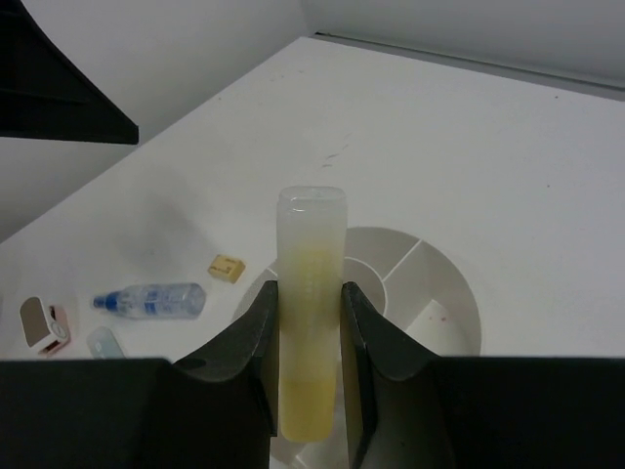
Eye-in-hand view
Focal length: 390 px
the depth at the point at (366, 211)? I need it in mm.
Estimated at 390 millimetres.
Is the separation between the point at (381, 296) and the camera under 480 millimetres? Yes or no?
yes
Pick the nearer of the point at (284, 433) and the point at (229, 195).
Closer: the point at (284, 433)
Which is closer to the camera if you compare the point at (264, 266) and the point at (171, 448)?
That would be the point at (171, 448).
